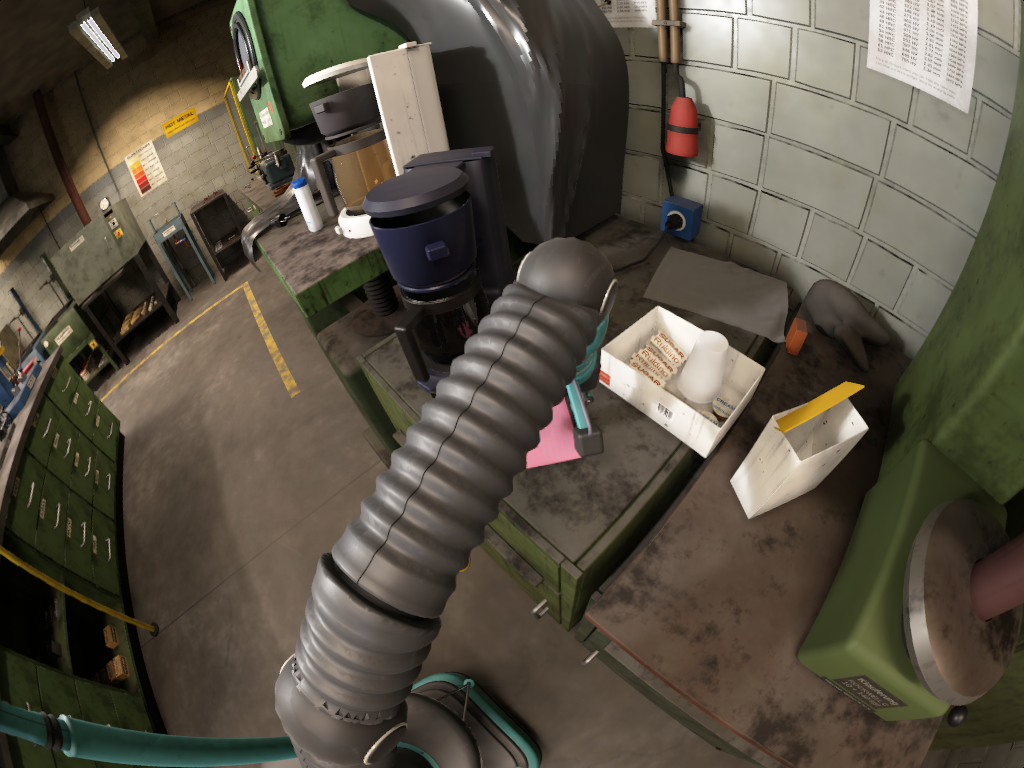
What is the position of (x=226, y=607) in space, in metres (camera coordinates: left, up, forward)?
(1.124, -0.880, 1.040)

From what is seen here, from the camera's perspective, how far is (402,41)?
1.882 ft

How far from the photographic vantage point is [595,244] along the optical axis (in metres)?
0.865

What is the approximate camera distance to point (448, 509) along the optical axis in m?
0.203

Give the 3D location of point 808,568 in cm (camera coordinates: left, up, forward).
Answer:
(-36.3, -22.6, 33.5)

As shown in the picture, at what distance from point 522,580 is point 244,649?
1.136m

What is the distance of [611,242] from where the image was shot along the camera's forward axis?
866 millimetres

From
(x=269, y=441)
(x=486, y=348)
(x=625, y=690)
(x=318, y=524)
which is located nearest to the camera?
(x=486, y=348)

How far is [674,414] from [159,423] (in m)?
2.882

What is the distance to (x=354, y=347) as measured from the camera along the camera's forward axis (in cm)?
100.1

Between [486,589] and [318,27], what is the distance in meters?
1.507

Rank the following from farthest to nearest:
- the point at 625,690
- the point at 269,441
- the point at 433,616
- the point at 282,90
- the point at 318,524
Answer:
1. the point at 269,441
2. the point at 318,524
3. the point at 625,690
4. the point at 282,90
5. the point at 433,616

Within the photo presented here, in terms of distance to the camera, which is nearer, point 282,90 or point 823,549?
point 823,549

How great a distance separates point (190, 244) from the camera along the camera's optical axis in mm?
2952

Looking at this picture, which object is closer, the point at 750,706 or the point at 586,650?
the point at 750,706

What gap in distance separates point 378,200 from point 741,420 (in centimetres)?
56.3

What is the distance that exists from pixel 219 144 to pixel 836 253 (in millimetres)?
4784

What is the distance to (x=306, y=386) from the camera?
1.813 metres

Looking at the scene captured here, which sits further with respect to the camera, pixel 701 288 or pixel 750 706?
pixel 701 288

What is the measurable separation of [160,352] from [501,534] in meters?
3.631

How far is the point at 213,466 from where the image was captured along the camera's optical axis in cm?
151.8

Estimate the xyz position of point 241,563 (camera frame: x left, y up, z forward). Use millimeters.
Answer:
(1096, -727, 1173)

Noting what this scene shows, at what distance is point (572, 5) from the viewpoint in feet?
1.616
